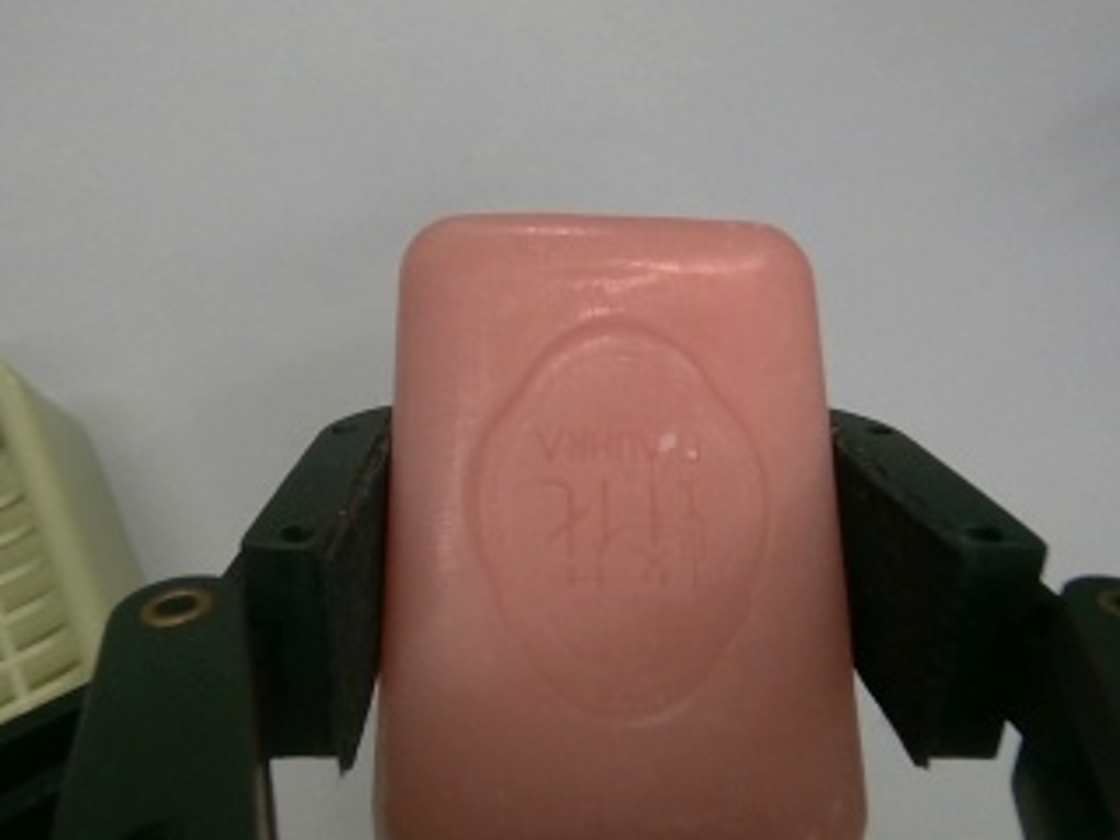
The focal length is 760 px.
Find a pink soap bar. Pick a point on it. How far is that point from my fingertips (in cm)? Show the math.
Where the fingertips would meet: at (590, 463), depth ≈ 11.2 cm
Pink soap bar: at (617, 691), depth ≈ 6.8 cm
Forward = object depth − fingertip depth = 6.8 − 11.2 = -4.4 cm
Right of the fingertips ≈ -0.2 cm
Down from the fingertips ≈ 1.8 cm
Straight-line distance = √(forward² + right² + down²) = √((-4.4)² + (-0.2)² + 1.8²) = 4.8 cm
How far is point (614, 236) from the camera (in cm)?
7.8
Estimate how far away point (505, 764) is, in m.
0.067
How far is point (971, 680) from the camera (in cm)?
6.7
